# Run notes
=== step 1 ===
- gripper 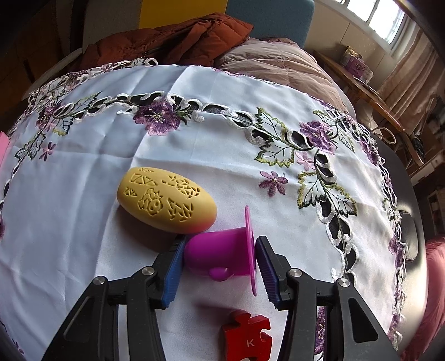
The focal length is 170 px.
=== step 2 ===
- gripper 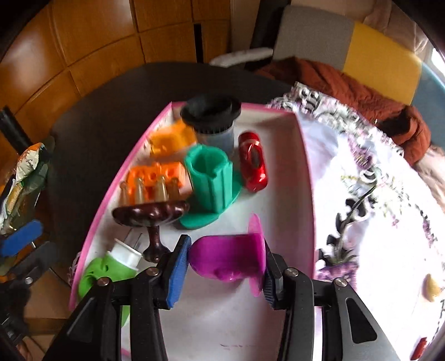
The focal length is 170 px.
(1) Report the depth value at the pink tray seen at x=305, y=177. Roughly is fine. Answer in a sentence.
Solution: The camera is separated from the pink tray seen at x=305, y=177 by 150 mm.
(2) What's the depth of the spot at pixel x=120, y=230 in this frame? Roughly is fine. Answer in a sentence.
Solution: Relative to the camera, the spot at pixel x=120, y=230 sits at a depth of 151 mm.
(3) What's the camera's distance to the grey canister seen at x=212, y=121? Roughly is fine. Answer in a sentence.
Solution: The range from the camera to the grey canister seen at x=212, y=121 is 138 mm.
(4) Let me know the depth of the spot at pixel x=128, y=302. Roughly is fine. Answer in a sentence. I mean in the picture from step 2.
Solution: The spot at pixel x=128, y=302 is at a depth of 62 mm.
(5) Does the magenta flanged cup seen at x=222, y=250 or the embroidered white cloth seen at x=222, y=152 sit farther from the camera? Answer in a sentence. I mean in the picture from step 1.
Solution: Given the magenta flanged cup seen at x=222, y=250 and the embroidered white cloth seen at x=222, y=152, the farther one from the lens is the embroidered white cloth.
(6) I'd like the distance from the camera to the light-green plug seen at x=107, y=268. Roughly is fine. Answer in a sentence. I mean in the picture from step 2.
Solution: Looking through the camera, the light-green plug seen at x=107, y=268 is about 101 mm away.
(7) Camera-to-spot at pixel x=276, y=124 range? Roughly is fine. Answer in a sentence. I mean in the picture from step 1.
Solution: The distance from the camera to the spot at pixel x=276, y=124 is 193 mm.
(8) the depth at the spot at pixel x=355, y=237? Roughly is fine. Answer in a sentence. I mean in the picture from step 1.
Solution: From the look of it, the spot at pixel x=355, y=237 is 144 mm from the camera.
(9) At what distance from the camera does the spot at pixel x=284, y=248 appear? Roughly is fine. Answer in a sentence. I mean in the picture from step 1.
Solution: From the look of it, the spot at pixel x=284, y=248 is 130 mm from the camera.
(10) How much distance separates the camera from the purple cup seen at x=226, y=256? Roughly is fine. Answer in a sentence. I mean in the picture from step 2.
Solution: The estimated depth of the purple cup seen at x=226, y=256 from the camera is 91 mm.
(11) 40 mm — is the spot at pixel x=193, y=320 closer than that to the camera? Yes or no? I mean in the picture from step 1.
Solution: no
